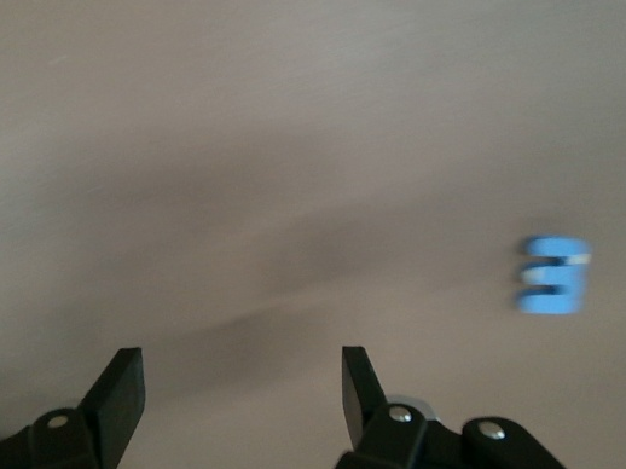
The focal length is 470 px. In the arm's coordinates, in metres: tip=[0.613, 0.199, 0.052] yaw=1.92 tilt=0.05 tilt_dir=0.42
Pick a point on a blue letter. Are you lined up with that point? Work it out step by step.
Blue letter: pixel (554, 276)
Going straight down, the gripper lands at: (247, 303)
Offset right in the picture ≈ 0.143 m
Offset up in the picture ≈ 0.011 m
Picture right, in the arm's axes = (cos(yaw), sin(yaw)) = (cos(1.92), sin(1.92)) = (-0.342, 0.940)
Picture up, in the arm's axes = (-sin(yaw), cos(yaw)) = (-0.940, -0.342)
Move = offset right × picture right + offset up × picture up = 0.143 × (-0.342, 0.940) + 0.011 × (-0.940, -0.342) = (-0.059, 0.131) m
New position = tip + move = (0.613, 0.199) + (-0.059, 0.131) = (0.554, 0.330) m
Distance to move = √((-0.059)² + 0.131²) = 0.144 m
Lined up (within 0.02 m)? 0.144 ≥ 0.02, so no
